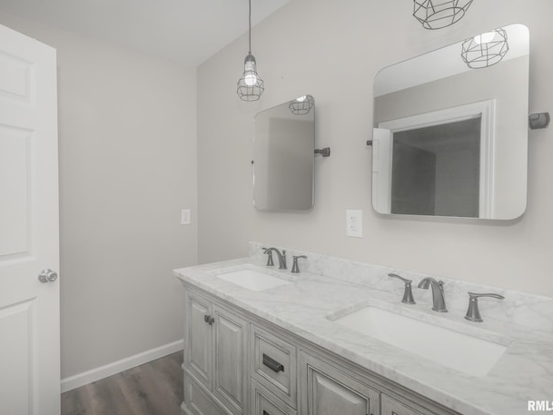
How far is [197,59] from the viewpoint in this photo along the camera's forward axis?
8.50 ft

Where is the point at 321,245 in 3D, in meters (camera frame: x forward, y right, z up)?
(1.70, 0.26, -0.22)

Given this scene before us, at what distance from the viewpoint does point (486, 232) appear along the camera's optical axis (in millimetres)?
1109

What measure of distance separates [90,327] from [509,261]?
2.59 metres

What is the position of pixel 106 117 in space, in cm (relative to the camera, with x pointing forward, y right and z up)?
(227, -127, 67)

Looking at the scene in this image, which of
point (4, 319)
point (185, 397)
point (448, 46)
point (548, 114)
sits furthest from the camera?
point (185, 397)

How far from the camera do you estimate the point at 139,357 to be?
245cm

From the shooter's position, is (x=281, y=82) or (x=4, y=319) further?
(x=281, y=82)

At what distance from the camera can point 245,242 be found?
7.33ft

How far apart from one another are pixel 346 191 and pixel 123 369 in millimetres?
2206

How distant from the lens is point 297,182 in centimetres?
180

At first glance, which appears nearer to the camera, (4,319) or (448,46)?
(448,46)

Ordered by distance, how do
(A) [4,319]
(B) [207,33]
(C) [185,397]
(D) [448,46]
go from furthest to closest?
(B) [207,33] → (C) [185,397] → (A) [4,319] → (D) [448,46]

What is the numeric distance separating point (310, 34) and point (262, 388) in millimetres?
1814

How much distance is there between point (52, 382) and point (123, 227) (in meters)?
1.09

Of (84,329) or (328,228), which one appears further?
(84,329)

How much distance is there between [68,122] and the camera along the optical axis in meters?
2.10

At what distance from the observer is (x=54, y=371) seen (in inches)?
64.6

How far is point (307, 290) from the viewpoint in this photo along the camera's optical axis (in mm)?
1385

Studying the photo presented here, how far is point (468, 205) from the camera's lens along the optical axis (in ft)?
3.68

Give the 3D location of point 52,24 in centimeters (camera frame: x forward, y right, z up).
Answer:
(201, -148, 121)

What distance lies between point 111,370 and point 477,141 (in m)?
2.76

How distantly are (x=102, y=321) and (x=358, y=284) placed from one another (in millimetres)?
1961
